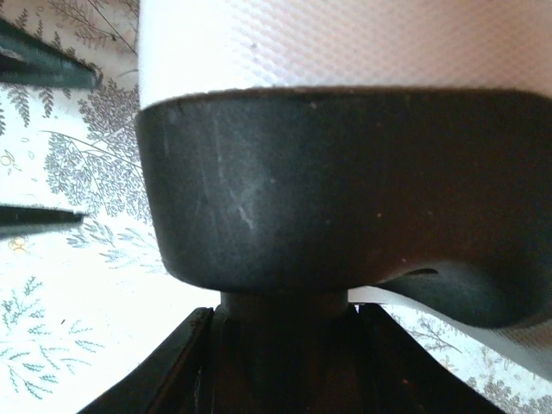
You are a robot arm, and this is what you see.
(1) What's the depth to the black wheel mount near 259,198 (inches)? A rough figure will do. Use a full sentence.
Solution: Relative to the camera, the black wheel mount near 259,198 sits at a depth of 2 in.
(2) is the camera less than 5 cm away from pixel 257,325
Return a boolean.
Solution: False
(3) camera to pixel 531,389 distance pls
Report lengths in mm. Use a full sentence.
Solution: The distance from the camera to pixel 531,389 is 305 mm.
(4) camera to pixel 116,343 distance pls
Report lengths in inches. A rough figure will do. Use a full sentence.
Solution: The depth of pixel 116,343 is 11 in.
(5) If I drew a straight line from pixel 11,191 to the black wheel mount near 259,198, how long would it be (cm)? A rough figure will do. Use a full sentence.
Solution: The Euclidean distance from pixel 11,191 to the black wheel mount near 259,198 measures 29 cm.
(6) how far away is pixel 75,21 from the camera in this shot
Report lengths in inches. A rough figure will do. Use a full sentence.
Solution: In camera coordinates, pixel 75,21 has a depth of 10 in.
